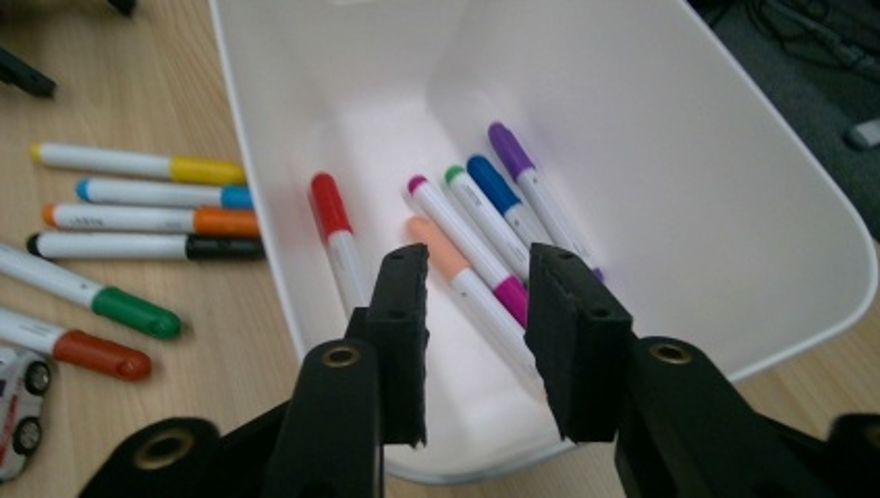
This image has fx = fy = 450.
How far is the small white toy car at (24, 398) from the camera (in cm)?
21.3
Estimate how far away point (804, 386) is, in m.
0.278
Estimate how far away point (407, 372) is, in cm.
7.6
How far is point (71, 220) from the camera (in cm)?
26.4
